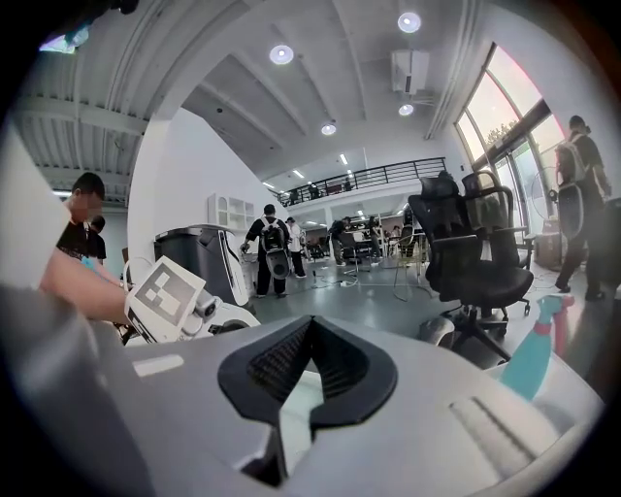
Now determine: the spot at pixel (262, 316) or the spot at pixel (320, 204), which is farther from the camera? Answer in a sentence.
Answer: The spot at pixel (320, 204) is farther.
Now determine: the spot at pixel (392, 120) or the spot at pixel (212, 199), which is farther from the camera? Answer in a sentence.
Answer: The spot at pixel (392, 120) is farther.
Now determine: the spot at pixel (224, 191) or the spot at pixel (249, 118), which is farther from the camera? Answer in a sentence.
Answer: The spot at pixel (249, 118) is farther.
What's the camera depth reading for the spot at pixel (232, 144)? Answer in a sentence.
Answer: It's roughly 17.3 feet from the lens.
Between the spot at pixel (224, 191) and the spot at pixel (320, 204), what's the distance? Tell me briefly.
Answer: About 13.3 feet.
